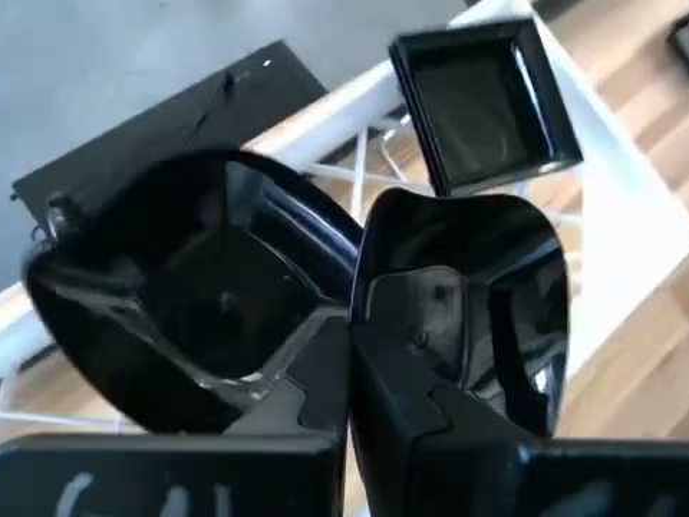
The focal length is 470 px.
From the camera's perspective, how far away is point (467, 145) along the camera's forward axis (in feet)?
0.594

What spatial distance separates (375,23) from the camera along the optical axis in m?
1.348

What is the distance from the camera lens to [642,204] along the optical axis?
218 mm

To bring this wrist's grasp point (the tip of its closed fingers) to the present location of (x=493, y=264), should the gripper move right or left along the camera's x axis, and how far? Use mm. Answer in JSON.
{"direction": "right", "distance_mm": 40}

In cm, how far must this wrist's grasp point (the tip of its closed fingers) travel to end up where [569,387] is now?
30.6

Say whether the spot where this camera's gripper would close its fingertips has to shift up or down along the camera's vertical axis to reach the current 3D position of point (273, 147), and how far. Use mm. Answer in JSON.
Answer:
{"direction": "up", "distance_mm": 63}

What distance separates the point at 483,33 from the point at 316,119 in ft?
0.247

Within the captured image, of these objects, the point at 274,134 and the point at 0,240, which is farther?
the point at 0,240

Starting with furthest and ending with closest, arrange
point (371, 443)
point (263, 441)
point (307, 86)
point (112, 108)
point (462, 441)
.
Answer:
point (112, 108) > point (307, 86) > point (371, 443) > point (462, 441) > point (263, 441)

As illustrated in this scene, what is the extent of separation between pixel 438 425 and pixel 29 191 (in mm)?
687

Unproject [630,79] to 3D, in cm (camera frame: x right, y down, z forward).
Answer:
(25.6, -16.0, 43.3)

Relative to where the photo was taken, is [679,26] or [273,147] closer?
[273,147]

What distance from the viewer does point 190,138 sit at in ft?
2.149

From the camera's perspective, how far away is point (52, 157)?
40.46 inches

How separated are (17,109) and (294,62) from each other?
743 millimetres

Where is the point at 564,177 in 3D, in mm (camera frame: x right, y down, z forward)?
(179, -66, 392)

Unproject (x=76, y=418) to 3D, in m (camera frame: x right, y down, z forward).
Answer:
(-0.155, 0.093, 0.257)

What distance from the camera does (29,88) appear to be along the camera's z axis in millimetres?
1039

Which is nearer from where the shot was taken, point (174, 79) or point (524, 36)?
point (524, 36)

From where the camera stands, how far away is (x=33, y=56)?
105.4 centimetres

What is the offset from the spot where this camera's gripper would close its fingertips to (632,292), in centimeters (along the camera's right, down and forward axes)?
(12.1, -0.6, 9.7)

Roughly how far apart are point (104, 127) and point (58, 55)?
0.209 m

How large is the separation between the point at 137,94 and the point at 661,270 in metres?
1.186

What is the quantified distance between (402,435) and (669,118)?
491 mm

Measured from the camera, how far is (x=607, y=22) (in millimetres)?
439

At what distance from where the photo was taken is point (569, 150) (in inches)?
7.48

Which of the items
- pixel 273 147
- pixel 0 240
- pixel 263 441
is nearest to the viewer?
pixel 263 441
